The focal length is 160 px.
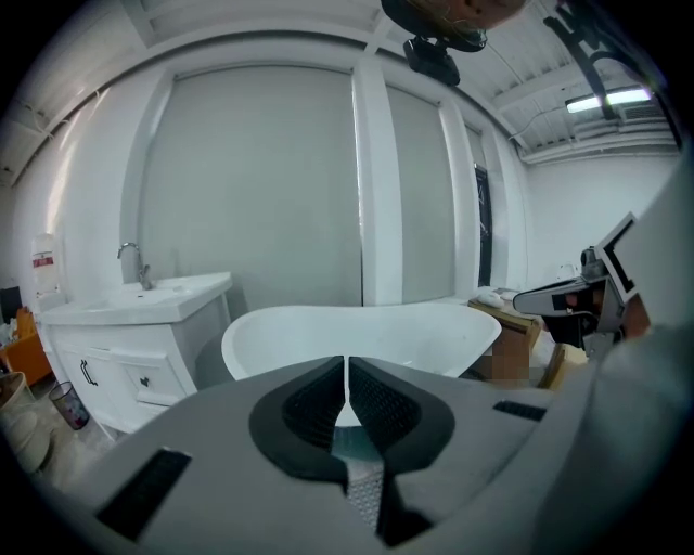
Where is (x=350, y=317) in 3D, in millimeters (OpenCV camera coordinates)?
(25, 227, 921)

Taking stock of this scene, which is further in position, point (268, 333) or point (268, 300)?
point (268, 300)

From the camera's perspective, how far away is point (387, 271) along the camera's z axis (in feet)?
3.389

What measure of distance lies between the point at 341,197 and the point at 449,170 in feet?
3.947

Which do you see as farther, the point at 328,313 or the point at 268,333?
the point at 328,313

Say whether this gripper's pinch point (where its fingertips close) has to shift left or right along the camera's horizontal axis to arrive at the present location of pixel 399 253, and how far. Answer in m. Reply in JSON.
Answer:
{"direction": "right", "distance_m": 0.341}

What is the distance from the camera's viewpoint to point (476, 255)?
1.269 meters

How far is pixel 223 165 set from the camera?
0.752 m

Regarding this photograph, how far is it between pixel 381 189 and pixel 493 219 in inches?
72.27

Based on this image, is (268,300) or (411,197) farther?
(411,197)

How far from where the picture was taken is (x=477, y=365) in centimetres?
85.6

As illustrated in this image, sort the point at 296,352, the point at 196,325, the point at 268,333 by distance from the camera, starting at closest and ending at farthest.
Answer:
the point at 196,325
the point at 268,333
the point at 296,352

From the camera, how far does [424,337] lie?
1030mm

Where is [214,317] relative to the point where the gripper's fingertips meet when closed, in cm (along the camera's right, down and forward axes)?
(-60.5, 12.7, 50.5)

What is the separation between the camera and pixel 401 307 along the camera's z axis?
104.2 cm

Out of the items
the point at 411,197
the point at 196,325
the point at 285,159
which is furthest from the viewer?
the point at 411,197

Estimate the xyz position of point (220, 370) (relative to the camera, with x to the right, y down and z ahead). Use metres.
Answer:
(-0.560, 0.415, 0.568)

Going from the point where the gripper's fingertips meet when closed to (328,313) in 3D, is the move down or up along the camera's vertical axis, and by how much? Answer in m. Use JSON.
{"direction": "down", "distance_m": 0.147}

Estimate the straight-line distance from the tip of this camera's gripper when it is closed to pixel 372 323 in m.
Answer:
0.895

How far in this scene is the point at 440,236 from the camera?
133.0 centimetres

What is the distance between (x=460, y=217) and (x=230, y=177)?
6.159 ft

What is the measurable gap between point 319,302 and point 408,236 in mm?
829

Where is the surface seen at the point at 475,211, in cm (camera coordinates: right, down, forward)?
(117.0, -59.5, 120.7)

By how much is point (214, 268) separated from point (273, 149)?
83.1 cm

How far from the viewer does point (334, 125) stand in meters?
0.931

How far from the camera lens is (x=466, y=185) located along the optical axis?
1218mm

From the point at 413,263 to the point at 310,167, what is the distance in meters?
1.029
